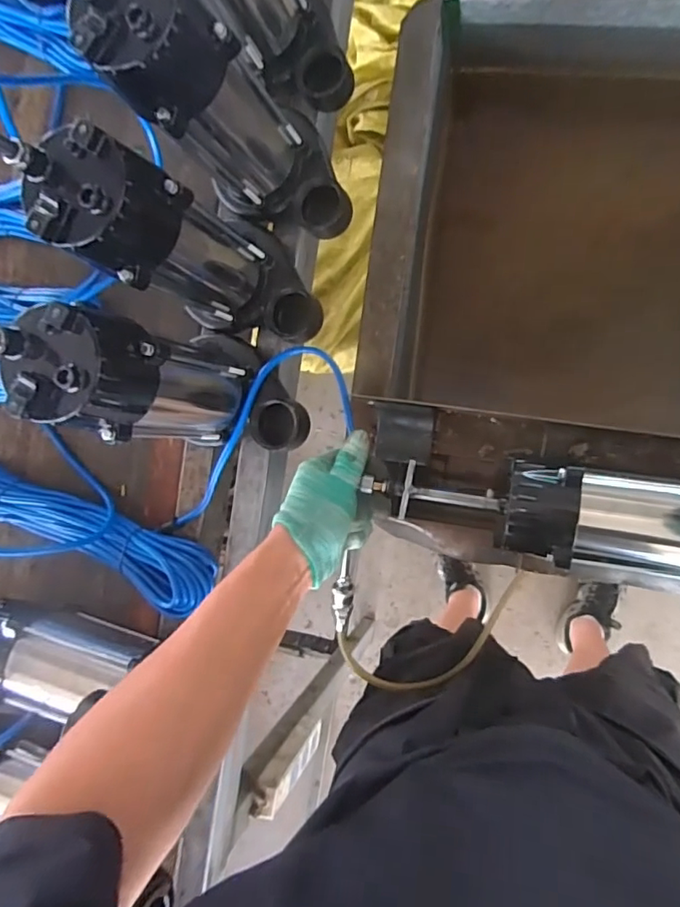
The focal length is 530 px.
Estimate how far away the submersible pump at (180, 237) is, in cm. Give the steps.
Opposite edges: (0, 141), (316, 335)
Real size ≈ 32.2 cm
Apparent size = √((316 − 0)² + (335 − 141)²) = 371 px
Distance = focal length × real size / apparent size = 530 × 32.2 / 371 = 46.0 cm
